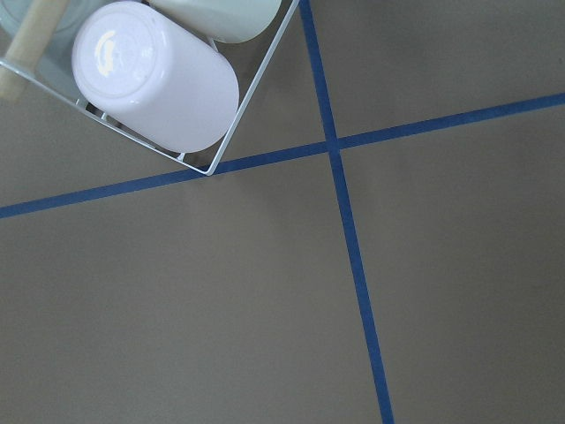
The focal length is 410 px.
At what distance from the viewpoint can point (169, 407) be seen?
14.24 inches

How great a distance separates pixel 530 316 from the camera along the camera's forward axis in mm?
347

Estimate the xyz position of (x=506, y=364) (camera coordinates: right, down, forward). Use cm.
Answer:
(18.9, 12.7, 34.7)

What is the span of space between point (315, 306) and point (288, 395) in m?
0.08

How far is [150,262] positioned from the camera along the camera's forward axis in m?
0.36

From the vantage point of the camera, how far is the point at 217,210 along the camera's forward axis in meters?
0.36

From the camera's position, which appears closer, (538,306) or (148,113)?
(148,113)

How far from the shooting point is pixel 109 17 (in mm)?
205

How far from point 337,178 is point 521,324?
0.651 ft

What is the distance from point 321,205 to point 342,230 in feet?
0.09

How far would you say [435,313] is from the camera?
0.35 metres

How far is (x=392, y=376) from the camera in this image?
0.35m

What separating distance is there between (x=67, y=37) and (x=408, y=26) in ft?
0.90

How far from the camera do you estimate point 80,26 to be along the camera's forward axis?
21.6cm

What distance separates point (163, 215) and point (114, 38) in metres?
0.18

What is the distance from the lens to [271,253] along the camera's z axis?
0.36m

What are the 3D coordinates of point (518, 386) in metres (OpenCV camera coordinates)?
(0.200, 0.146, 0.346)

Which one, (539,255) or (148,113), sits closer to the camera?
(148,113)

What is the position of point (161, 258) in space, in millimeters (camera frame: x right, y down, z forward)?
(-107, 39, 365)

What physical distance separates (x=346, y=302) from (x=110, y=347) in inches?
8.38

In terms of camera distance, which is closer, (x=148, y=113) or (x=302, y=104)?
(x=148, y=113)
